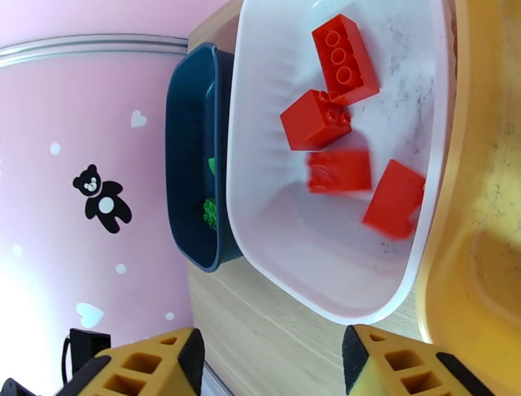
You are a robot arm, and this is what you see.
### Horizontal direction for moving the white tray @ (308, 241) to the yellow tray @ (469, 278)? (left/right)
right

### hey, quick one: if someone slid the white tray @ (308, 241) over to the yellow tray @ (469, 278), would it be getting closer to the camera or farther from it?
closer

